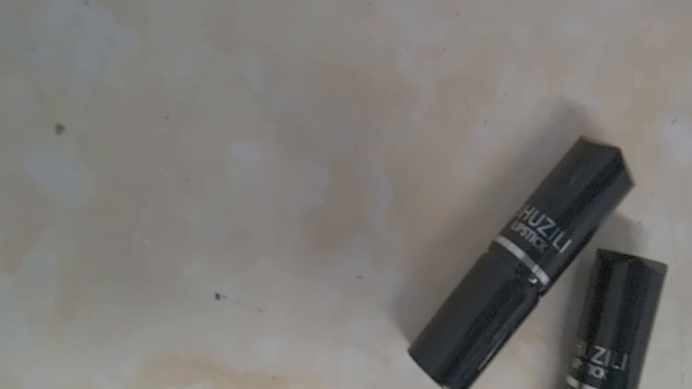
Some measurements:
open gripper how much for the black tube located at 588,182? Answer in inches.
Answer:
0.7 inches wide.
how long is the black tube located at 588,182
Answer in inches.
Answer:
It's about 3.0 inches long.
